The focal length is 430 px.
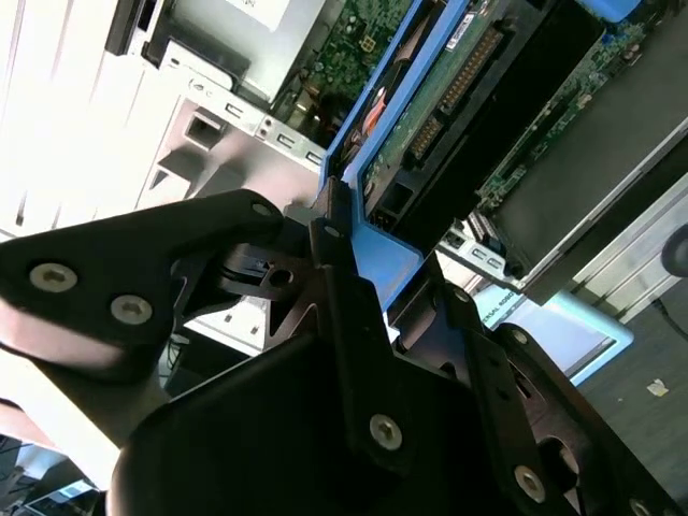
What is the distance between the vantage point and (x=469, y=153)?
0.124 metres

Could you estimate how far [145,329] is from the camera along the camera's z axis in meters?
0.068

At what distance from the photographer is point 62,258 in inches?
2.82

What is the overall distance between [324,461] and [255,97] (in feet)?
0.851

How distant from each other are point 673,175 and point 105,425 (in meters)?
0.351

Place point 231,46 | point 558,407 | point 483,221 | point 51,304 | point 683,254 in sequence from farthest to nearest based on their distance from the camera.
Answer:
point 683,254
point 483,221
point 231,46
point 558,407
point 51,304

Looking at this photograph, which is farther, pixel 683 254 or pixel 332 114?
pixel 683 254

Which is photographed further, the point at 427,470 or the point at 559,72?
the point at 559,72

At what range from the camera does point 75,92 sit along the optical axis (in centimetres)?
43.4

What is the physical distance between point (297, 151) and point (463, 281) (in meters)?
0.324

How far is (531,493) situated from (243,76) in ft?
0.884

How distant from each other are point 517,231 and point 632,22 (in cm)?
20.4

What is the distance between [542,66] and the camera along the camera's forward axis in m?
0.111

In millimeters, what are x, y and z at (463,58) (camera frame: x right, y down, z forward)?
(33, -54, 117)

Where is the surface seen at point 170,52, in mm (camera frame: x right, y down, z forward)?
(-104, -123, 256)

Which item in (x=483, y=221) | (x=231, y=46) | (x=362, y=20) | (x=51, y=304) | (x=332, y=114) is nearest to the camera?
(x=51, y=304)

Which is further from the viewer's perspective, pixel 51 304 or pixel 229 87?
pixel 229 87

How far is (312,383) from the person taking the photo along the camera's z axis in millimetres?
77

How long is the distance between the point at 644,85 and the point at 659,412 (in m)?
2.033

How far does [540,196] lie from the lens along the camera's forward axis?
40.6 cm

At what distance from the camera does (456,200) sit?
0.131 metres

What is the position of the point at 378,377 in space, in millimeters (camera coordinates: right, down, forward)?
(7, 22, 77)

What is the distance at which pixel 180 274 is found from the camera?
9.4 centimetres
